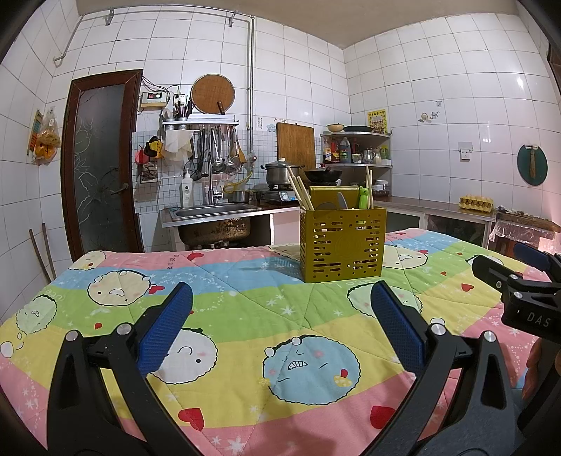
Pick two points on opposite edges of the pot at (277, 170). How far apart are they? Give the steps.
Physical size ≈ 19.2 cm
Edge pixels: (278, 159), (288, 185)
Size in pixels = √((288 − 278)² + (185 − 159)²) = 28 px
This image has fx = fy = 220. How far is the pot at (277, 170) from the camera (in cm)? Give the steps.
Depth = focal length × physical size ÷ size in pixels = 220 × 19.2 ÷ 28 = 150.9 cm
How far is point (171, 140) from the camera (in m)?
1.23
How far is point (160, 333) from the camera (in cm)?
7.0
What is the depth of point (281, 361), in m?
0.19
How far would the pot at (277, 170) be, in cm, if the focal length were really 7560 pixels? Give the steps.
Depth = focal length × physical size ÷ size in pixels = 7560 × 19.2 ÷ 28 = 5184.0 cm
